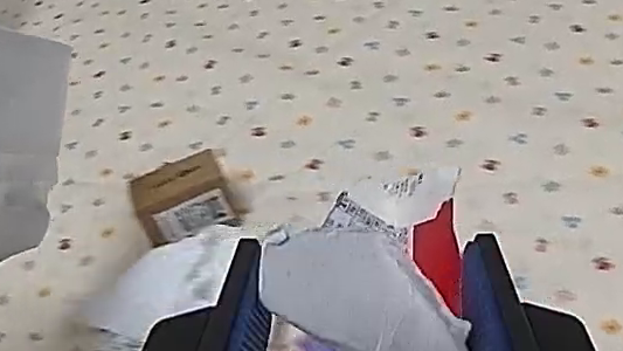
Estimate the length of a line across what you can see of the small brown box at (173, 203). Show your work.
True size ≈ 4.7 cm
Edges: (135, 217), (228, 184)
Size in pixels = √((228 - 135)² + (217 - 184)²) = 99 px
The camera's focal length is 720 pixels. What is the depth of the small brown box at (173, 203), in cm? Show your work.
Distance from the camera = focal length · true size / size in pixels = 720 · 4.7 / 99 = 34.2 cm
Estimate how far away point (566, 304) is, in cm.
27.3
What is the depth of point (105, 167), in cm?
39.6
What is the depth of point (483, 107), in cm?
38.1
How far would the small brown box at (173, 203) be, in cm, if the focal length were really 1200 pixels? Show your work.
Distance from the camera = focal length · true size / size in pixels = 1200 · 4.7 / 99 = 57.0 cm
